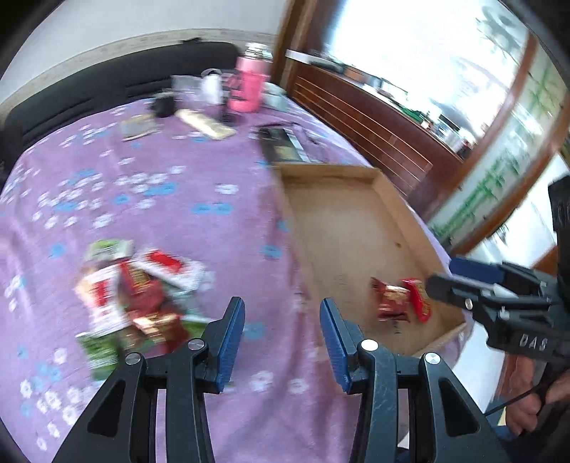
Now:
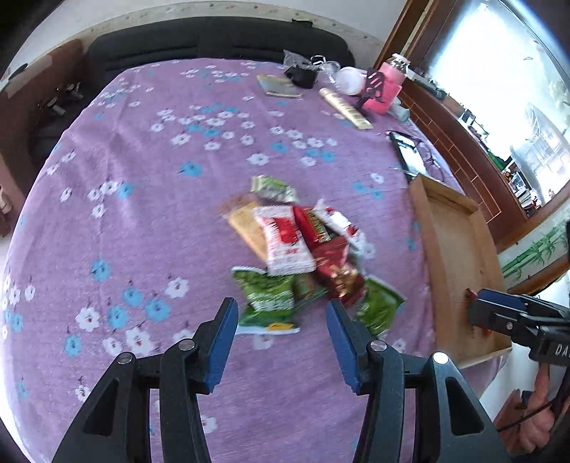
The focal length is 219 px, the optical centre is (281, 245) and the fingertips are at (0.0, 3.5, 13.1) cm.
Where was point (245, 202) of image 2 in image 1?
[87, 271]
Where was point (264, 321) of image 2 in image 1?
[103, 375]
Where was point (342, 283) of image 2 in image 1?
[157, 331]
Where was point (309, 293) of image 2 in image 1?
[135, 346]
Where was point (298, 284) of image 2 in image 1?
[121, 340]
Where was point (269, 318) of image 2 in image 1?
[103, 373]
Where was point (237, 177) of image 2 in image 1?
[86, 246]
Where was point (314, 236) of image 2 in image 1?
[131, 289]
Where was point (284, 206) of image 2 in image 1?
[113, 265]
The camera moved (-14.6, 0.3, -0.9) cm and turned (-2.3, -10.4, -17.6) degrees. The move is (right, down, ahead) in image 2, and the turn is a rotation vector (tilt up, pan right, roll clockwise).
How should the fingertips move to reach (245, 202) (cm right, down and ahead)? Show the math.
In image 1: (87, 271)
Lens distortion: too large to triangulate
Depth by eye: about 21.7 cm
Right of the camera = (x - centre x) * depth / focal length = (245 - 281) * 21.7 / 219 = -3.6 cm
Down from the camera = (y - centre y) * depth / focal length = (202 - 245) * 21.7 / 219 = -4.3 cm
From the fingertips = (right, down, depth) - fingertips = (-3.6, -4.3, 21.7) - (0.0, 3.5, 13.1) = (-3.6, -7.8, 8.6) cm
Between the fingers? no
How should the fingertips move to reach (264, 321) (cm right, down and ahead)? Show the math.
In image 1: (103, 375)
Lens distortion: too large to triangulate
Depth by eye: about 16.0 cm
Right of the camera: about -1.3 cm
Down from the camera: about 5.9 cm
From the fingertips = (right, down, depth) - fingertips = (-1.3, 5.9, 16.0) - (0.0, 3.5, 13.1) = (-1.3, 2.4, 2.9) cm
Between the fingers? no
